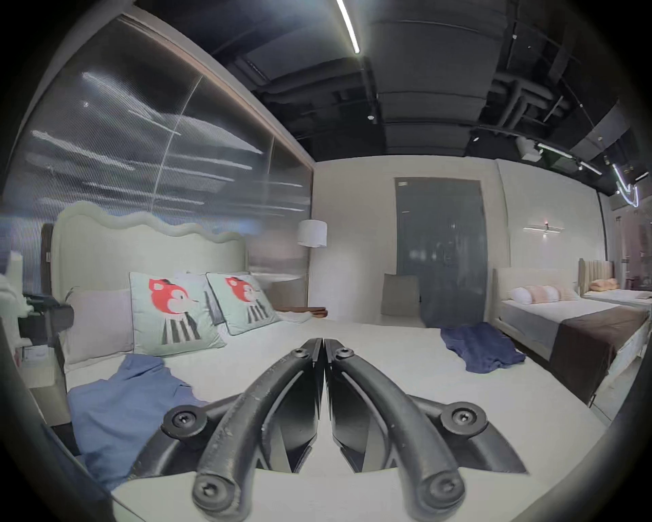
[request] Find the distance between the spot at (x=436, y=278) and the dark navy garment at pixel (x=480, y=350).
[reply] approx. 210 cm
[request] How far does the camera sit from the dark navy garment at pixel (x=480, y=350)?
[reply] approx. 62 cm
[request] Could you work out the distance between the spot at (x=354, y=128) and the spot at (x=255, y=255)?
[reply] approx. 292 cm
